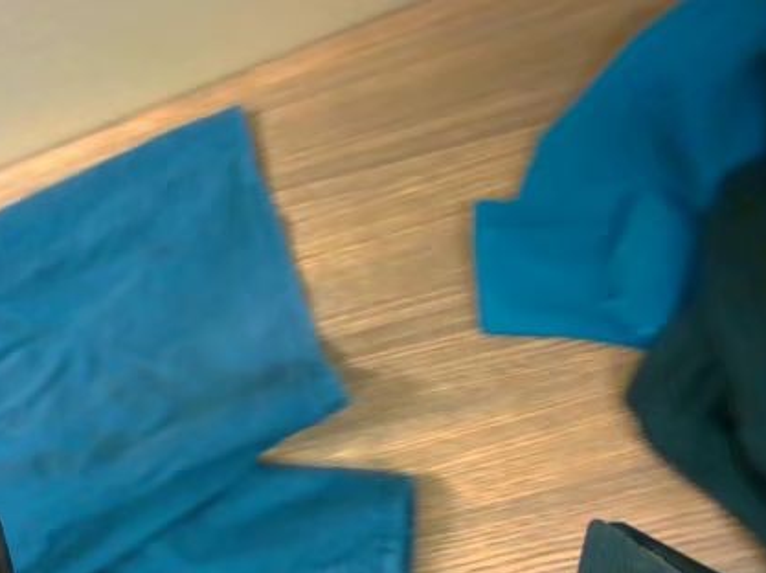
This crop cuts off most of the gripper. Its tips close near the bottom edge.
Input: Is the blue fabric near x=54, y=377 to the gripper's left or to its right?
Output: left
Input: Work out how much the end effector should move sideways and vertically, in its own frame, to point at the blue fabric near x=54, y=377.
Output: left 161 millimetres, down 111 millimetres
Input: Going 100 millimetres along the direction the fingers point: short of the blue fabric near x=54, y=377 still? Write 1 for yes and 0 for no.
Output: 1
